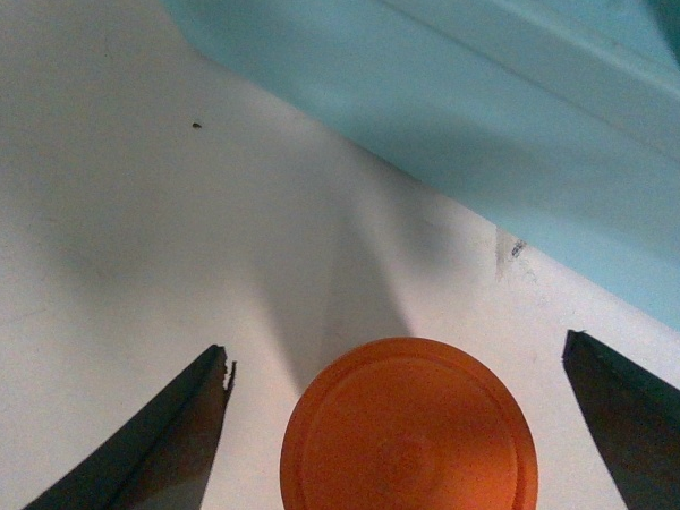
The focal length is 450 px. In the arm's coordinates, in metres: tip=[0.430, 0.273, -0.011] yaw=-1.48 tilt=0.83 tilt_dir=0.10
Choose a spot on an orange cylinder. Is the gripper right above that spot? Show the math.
Orange cylinder: pixel (408, 430)
Where the gripper would land: (375, 349)
Offset right in the image ≈ 0.005 m
Offset up in the image ≈ -0.016 m
Image right, in the arm's axes = (cos(yaw), sin(yaw)) = (cos(-1.48), sin(-1.48)) = (0.091, -0.996)
Image up, in the arm's axes = (-sin(yaw), cos(yaw)) = (0.996, 0.091)
Move = offset right × image right + offset up × image up = 0.005 × (0.091, -0.996) + (-0.016) × (0.996, 0.091) = (-0.015, -0.006) m
New position = tip + move = (0.430, 0.273) + (-0.015, -0.006) = (0.415, 0.267) m
Distance to move = √((-0.015)² + (-0.006)²) = 0.016 m
Lined up (within 0.02 m)? 0.016 < 0.02, so yes
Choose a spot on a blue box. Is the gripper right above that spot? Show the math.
Blue box: pixel (486, 119)
Where the gripper would land: (375, 349)
Offset right in the image ≈ 0.027 m
Offset up in the image ≈ 0.056 m
Image right, in the arm's axes = (cos(yaw), sin(yaw)) = (cos(-1.48), sin(-1.48)) = (0.091, -0.996)
Image up, in the arm's axes = (-sin(yaw), cos(yaw)) = (0.996, 0.091)
Move = offset right × image right + offset up × image up = 0.027 × (0.091, -0.996) + 0.056 × (0.996, 0.091) = (0.058, -0.022) m
New position = tip + move = (0.430, 0.273) + (0.058, -0.022) = (0.488, 0.251) m
Distance to move = √(0.058² + (-0.022)²) = 0.062 m
Lined up (within 0.02 m)? 0.062 ≥ 0.02, so no
